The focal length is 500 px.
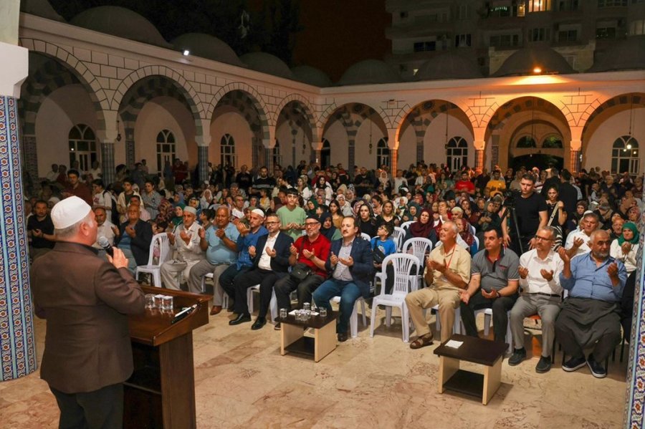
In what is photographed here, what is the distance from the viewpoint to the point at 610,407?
411 centimetres

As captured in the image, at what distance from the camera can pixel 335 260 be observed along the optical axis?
18.7 feet

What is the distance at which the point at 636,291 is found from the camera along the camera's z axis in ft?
10.1

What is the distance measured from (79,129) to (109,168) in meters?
3.57

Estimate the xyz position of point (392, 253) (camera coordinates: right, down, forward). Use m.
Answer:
(0.86, 0.49, 6.22)

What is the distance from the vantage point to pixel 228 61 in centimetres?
1808

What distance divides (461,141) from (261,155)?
342 inches

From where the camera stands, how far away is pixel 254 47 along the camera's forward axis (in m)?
29.6

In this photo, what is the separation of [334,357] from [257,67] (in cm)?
1700

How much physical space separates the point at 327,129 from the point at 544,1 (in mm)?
14661

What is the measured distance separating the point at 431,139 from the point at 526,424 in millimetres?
19454

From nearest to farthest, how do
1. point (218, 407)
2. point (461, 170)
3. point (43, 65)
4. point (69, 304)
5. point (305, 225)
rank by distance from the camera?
point (69, 304) < point (218, 407) < point (305, 225) < point (43, 65) < point (461, 170)

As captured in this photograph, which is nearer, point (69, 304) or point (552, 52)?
point (69, 304)

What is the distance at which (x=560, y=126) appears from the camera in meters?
21.5

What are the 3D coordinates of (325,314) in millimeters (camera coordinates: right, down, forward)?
(34, 1055, 5348)

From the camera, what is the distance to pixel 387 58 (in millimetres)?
31375

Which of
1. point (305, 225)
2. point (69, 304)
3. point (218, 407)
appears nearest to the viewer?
point (69, 304)

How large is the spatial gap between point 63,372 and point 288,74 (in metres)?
19.4

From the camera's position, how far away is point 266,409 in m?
4.11

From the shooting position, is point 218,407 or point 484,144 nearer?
point 218,407

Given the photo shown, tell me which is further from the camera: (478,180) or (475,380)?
(478,180)

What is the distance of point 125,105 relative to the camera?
1597 centimetres

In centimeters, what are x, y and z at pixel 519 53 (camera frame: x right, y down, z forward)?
(769, -628, 1967)
